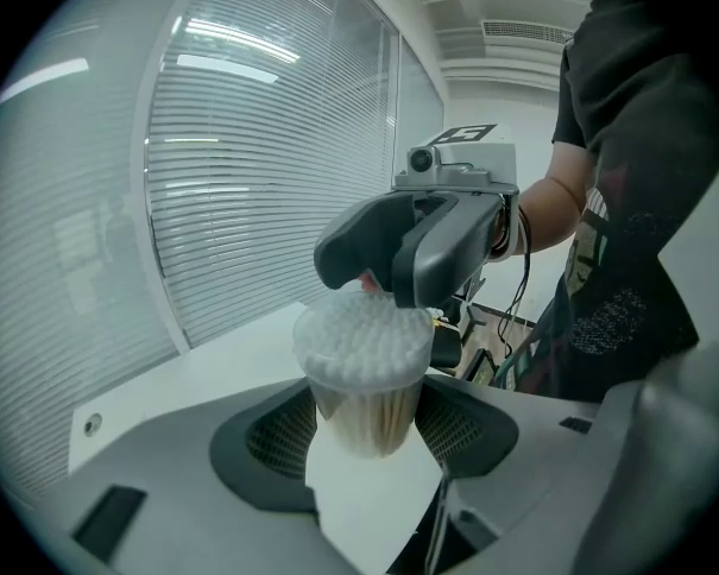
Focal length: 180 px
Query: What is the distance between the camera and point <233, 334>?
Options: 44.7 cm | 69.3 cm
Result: 44.7 cm
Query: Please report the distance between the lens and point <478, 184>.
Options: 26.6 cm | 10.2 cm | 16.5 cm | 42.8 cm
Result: 10.2 cm
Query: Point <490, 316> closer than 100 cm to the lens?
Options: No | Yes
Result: No
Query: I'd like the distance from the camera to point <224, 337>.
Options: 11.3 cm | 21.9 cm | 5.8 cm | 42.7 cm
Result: 42.7 cm
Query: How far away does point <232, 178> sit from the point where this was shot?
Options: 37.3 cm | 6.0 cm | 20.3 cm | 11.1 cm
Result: 37.3 cm
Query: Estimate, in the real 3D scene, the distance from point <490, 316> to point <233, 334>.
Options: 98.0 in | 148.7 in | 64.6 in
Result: 98.0 in
